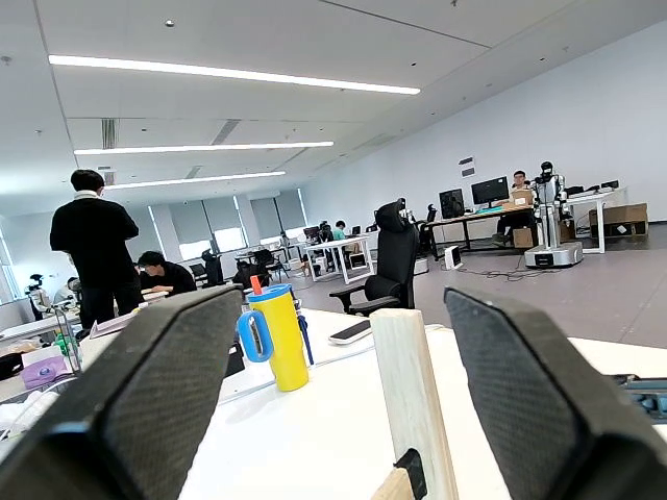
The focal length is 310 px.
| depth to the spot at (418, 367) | 0.217 meters |
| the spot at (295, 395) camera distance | 0.613 meters |
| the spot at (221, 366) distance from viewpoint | 0.085 meters |
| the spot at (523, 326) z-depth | 0.065 meters |
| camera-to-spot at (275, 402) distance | 0.607 meters |
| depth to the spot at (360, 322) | 0.928 meters |
